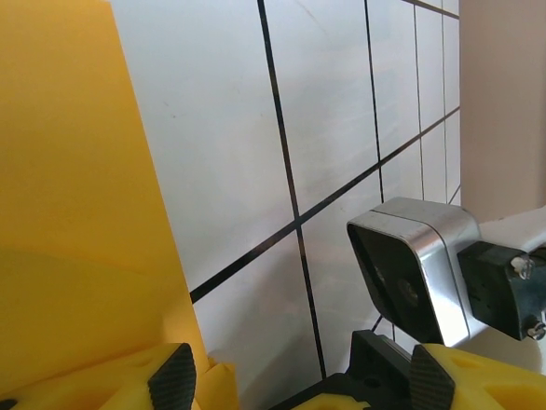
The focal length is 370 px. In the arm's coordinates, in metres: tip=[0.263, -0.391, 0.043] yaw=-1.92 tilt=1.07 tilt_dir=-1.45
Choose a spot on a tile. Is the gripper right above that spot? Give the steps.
Tile: pixel (206, 102)
Where the gripper would land: (200, 333)
Error right in the image ≈ 0.001 m
Error up in the image ≈ 0.070 m
Image right, in the arm's axes = (cos(yaw), sin(yaw)) = (cos(-1.92), sin(-1.92)) = (-0.342, -0.940)
Image up, in the arm's axes = (-sin(yaw), cos(yaw)) = (0.940, -0.342)
Move = error right × image right + error up × image up = 0.001 × (-0.342, -0.940) + 0.070 × (0.940, -0.342) = (0.065, -0.025) m
Target = tip + move = (0.263, -0.391) + (0.065, -0.025) = (0.328, -0.416) m
Length of the move = √(0.065² + (-0.025)²) = 0.070 m
Lined up (within 0.02 m)? 0.070 ≥ 0.02, so no
